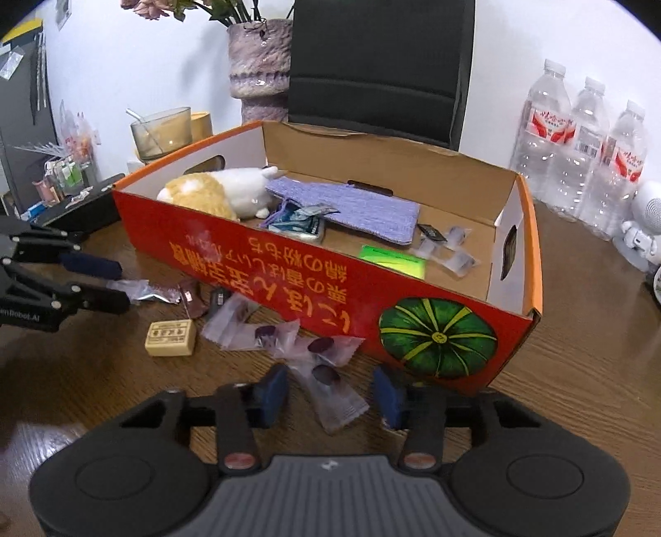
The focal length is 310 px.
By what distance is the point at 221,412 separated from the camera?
7.6cm

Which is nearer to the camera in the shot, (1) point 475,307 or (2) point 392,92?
(1) point 475,307

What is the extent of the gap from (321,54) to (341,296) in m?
0.388

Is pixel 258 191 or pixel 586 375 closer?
pixel 586 375

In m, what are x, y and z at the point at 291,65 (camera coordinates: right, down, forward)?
(-0.060, -0.350, 0.364)

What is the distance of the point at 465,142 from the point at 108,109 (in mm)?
1375

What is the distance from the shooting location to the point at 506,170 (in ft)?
0.840

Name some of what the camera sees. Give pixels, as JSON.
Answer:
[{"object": "clear plum sachet", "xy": [331, 388]}]

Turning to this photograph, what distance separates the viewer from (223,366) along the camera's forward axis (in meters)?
0.174

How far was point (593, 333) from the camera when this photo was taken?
0.194m

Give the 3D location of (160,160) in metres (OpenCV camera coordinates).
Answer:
(-0.171, -0.138, 0.251)

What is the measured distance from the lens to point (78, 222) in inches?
10.61

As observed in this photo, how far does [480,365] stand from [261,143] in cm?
37.6

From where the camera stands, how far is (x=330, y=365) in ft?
0.559

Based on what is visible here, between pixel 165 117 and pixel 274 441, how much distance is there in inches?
14.57

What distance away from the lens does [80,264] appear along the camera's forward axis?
0.190 metres

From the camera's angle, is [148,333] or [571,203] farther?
[571,203]

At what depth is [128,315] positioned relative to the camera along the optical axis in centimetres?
19.8
